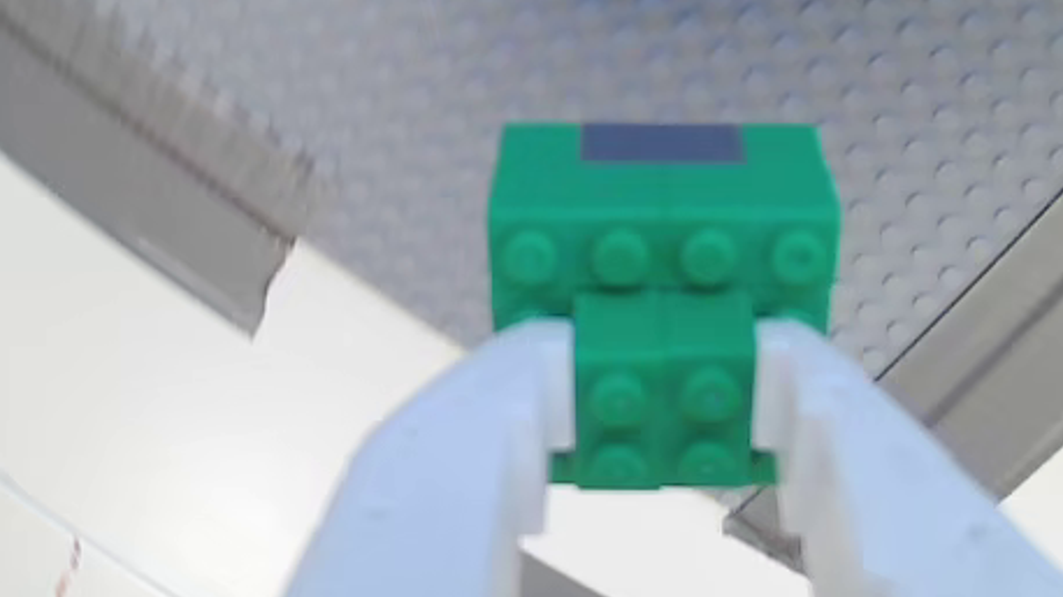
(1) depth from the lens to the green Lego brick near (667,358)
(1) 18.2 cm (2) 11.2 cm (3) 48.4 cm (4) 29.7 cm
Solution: 2
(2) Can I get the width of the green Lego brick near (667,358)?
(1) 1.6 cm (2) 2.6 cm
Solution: 1
